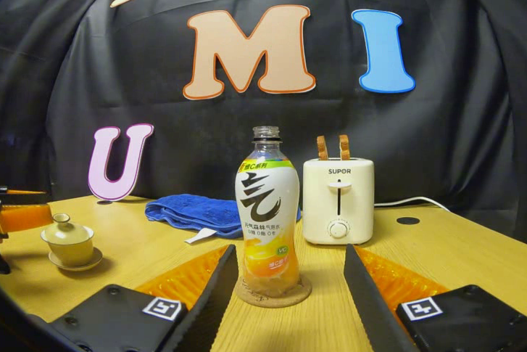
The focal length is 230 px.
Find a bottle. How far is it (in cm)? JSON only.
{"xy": [267, 189], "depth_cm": 20.0}
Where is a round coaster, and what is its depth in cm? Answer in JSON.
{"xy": [299, 291], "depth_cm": 22.8}
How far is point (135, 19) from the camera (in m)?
0.613
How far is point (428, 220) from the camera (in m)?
0.452
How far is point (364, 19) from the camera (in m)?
0.583
